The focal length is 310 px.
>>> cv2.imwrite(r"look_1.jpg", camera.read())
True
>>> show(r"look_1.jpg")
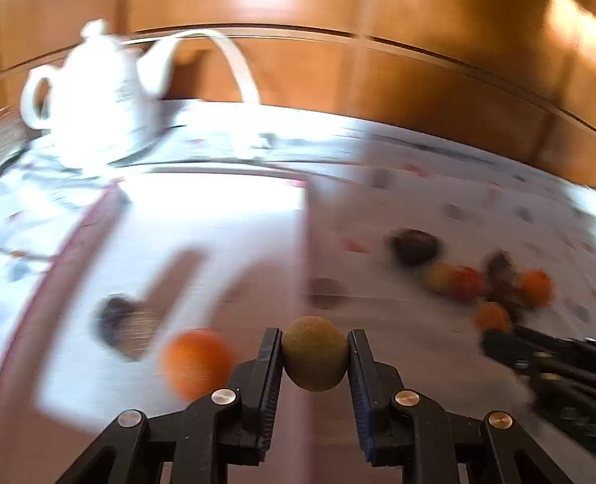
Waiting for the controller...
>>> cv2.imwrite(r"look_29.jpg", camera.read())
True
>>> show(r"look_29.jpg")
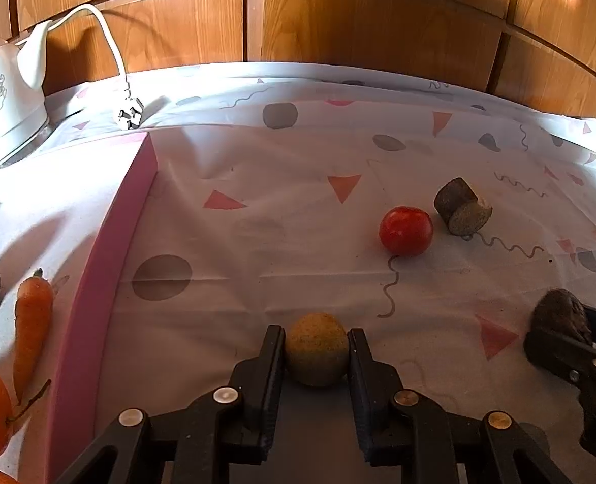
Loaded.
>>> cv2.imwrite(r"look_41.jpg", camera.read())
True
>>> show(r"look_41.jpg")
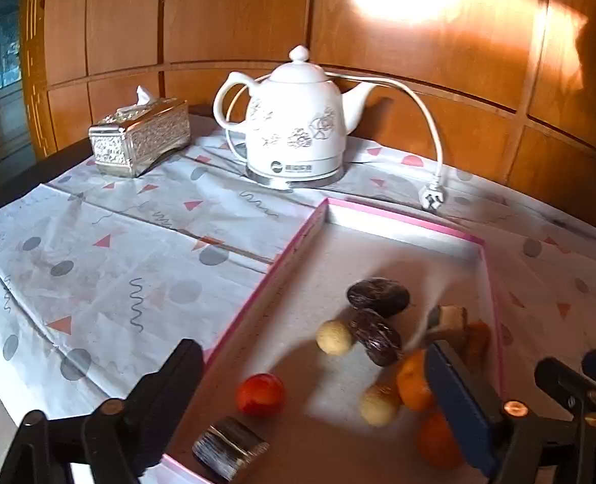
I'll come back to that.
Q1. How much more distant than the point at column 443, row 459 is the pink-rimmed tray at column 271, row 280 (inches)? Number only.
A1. 4.9

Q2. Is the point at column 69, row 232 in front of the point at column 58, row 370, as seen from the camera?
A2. no

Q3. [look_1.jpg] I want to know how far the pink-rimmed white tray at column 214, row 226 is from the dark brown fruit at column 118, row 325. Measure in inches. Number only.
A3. 5.3

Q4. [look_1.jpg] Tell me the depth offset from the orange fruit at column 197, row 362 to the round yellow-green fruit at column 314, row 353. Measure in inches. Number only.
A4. -1.3

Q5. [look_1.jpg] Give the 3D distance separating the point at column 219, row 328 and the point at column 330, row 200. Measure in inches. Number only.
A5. 6.9

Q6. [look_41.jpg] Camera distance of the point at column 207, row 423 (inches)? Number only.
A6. 6.5

